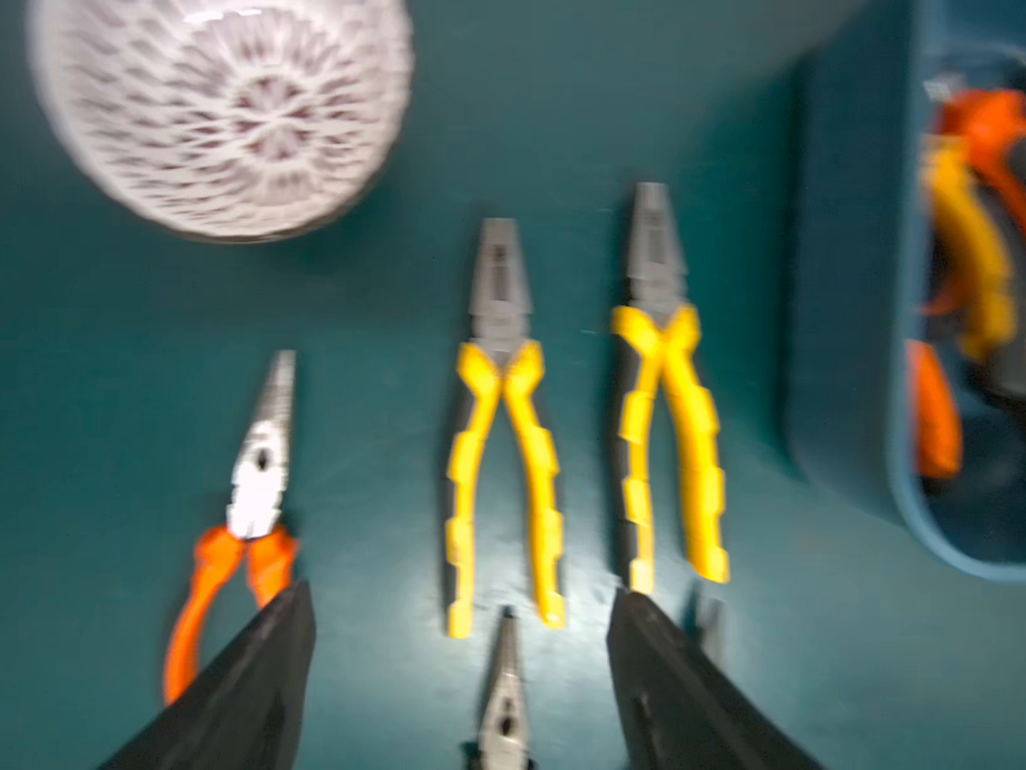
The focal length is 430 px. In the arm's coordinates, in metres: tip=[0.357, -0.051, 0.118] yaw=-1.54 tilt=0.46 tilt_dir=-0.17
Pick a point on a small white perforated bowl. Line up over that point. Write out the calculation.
Small white perforated bowl: at (219, 113)
Going straight down, the gripper lands at: (439, 483)
Error right in the picture: about -0.090 m
Error up in the picture: about 0.147 m
Picture right, in the arm's axes = (cos(yaw), sin(yaw)) = (cos(-1.54), sin(-1.54)) = (0.031, -1.000)
Picture up, in the arm's axes = (-sin(yaw), cos(yaw)) = (1.000, 0.031)
Move = error right * picture right + error up * picture up = -0.090 * (0.031, -1.000) + 0.147 * (1.000, 0.031) = (0.144, 0.095) m
Goal = tip + move = (0.357, -0.051) + (0.144, 0.095) = (0.501, 0.044) m
Length of the move = sqrt(0.144^2 + 0.095^2) = 0.173 m
Already lined up (within 0.02 m)? 0.173 >= 0.02, so no
